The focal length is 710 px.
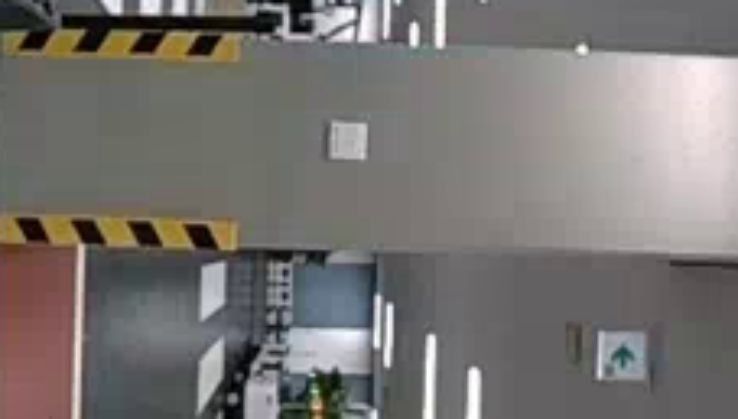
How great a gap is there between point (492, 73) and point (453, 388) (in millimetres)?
3847

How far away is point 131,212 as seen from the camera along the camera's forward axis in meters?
2.22

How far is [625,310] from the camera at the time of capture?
3.51 metres

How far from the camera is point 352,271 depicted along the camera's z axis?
6.95 meters

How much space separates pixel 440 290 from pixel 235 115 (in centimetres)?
453.1

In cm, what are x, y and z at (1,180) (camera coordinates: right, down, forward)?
(-118.3, -9.5, 218.4)

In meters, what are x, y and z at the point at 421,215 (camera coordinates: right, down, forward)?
(0.163, 0.023, 2.309)

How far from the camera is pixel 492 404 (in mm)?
5242

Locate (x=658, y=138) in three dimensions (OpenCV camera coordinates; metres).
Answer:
(0.946, -0.234, 2.394)

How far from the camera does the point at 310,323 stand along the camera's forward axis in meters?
6.94

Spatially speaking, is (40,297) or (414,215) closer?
(414,215)

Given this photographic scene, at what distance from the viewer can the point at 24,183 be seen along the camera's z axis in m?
2.19

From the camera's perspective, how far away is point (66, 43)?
7.351 feet

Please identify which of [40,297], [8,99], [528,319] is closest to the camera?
[8,99]

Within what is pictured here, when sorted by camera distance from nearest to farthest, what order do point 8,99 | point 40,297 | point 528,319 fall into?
point 8,99 → point 40,297 → point 528,319

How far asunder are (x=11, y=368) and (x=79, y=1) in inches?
61.74

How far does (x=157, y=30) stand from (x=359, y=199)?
2.843 feet

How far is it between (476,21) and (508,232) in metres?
4.23

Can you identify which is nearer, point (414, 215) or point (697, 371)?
point (414, 215)

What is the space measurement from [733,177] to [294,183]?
4.741ft

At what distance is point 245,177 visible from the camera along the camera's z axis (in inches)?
89.19

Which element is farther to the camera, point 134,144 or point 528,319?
point 528,319

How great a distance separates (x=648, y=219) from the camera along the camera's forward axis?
2.37 metres
